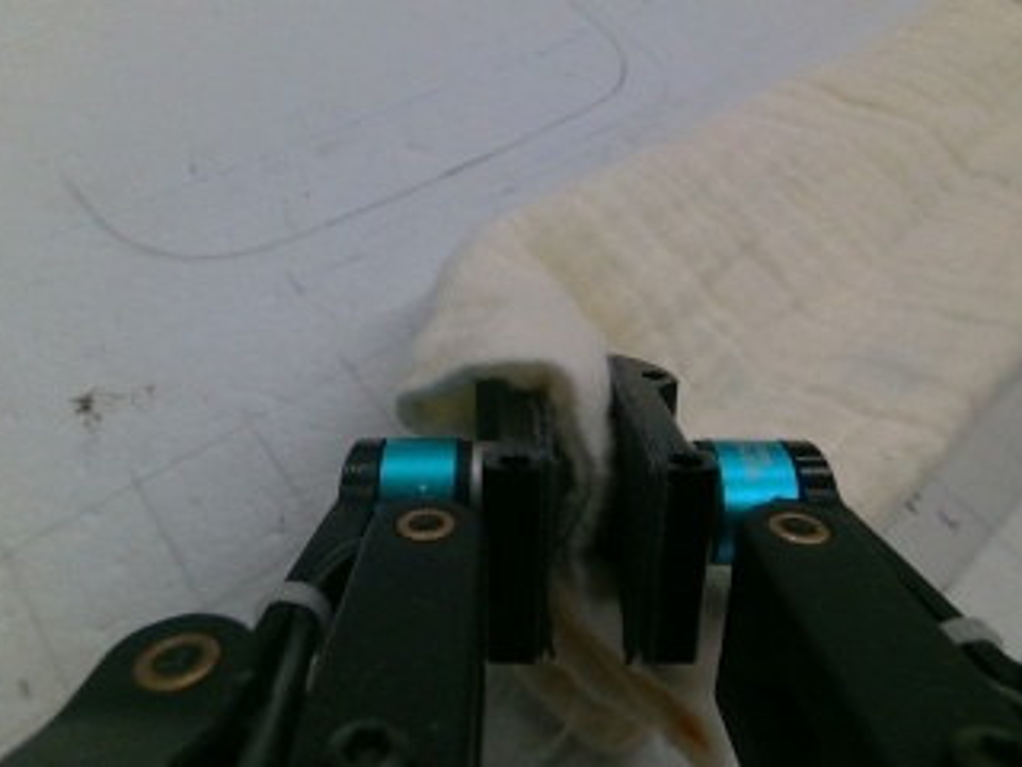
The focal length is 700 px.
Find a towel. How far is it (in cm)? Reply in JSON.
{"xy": [838, 254], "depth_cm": 15.0}
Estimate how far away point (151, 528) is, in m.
0.11
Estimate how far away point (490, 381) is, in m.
0.10
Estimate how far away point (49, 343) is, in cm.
12.2
